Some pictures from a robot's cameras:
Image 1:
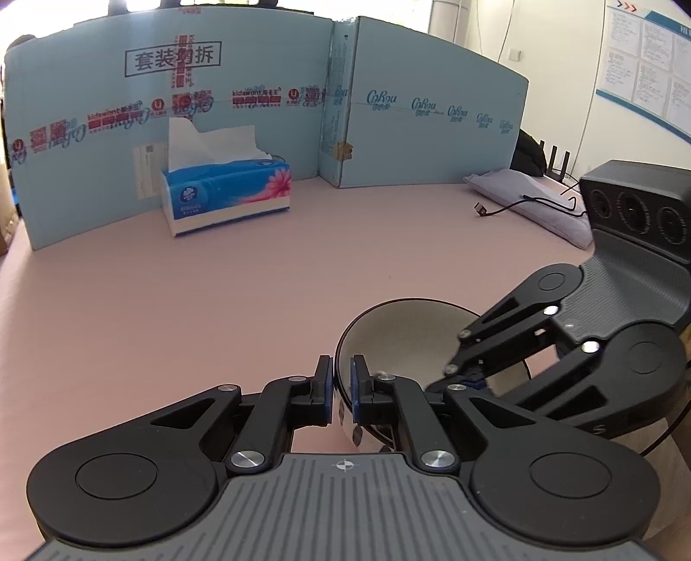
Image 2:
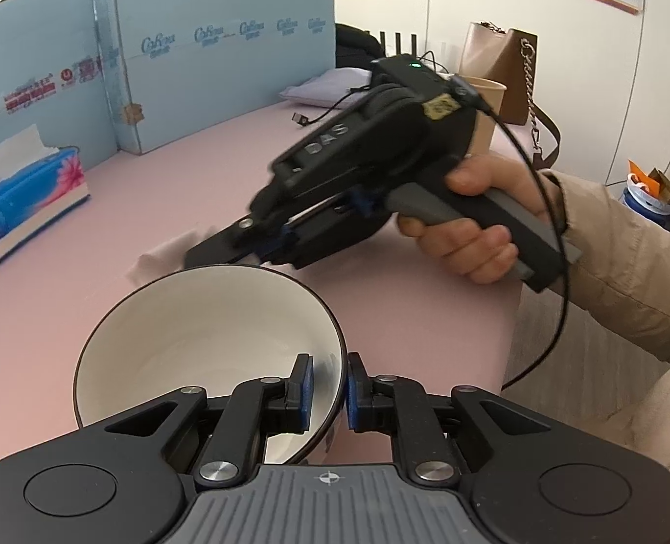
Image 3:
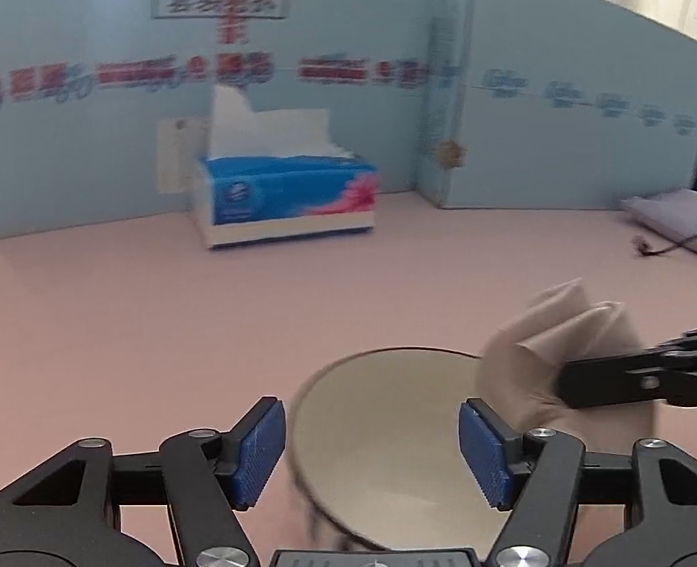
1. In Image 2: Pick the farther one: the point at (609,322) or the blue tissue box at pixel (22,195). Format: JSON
{"result": "blue tissue box at pixel (22,195)"}
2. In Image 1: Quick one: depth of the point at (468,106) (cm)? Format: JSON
{"result_cm": 50.9}
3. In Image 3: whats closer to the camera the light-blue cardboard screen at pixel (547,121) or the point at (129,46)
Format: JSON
{"result": "point at (129,46)"}
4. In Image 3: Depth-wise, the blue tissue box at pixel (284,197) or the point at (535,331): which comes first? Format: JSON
{"result": "point at (535,331)"}
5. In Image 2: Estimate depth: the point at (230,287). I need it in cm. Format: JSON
{"result_cm": 16.5}
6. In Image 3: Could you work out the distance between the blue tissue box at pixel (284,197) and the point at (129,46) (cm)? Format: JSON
{"result_cm": 20.5}
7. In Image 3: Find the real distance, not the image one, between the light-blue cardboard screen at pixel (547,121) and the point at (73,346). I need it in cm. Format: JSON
{"result_cm": 52.9}
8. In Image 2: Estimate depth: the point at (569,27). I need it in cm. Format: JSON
{"result_cm": 131.7}
